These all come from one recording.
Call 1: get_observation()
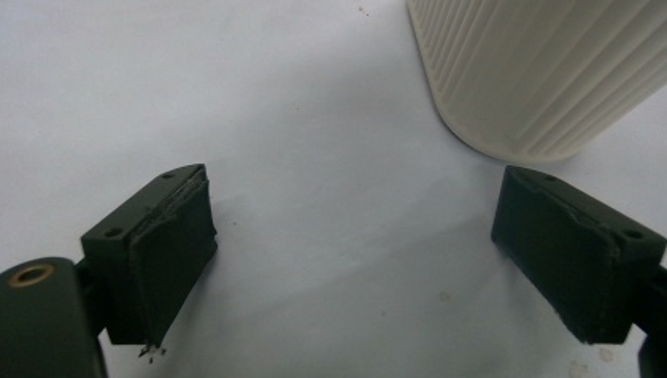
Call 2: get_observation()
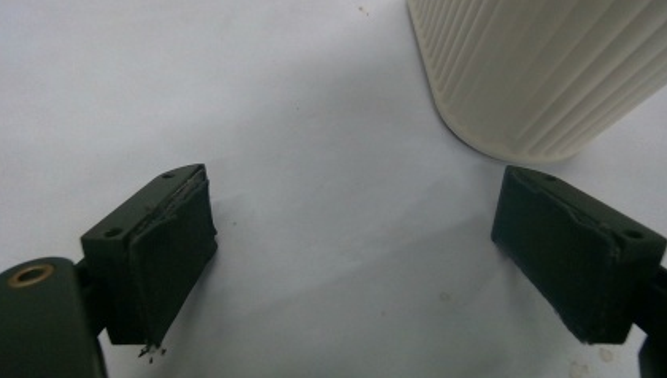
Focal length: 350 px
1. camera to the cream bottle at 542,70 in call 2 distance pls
Approx. 8.5 cm.
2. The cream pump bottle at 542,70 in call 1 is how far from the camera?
Approx. 8.5 cm.
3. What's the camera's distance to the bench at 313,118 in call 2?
Approx. 12.0 cm.
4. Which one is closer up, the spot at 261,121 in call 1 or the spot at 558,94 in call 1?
The spot at 558,94 in call 1.
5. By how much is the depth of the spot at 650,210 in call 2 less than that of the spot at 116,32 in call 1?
3.1 cm.
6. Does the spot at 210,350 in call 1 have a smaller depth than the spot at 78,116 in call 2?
Yes.
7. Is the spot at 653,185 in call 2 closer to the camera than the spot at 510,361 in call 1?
No.
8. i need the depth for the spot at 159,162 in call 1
Approx. 11.3 cm.
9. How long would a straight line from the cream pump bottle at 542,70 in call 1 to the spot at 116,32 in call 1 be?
Approx. 15.1 cm.
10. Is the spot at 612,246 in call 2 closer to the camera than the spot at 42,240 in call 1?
Yes.
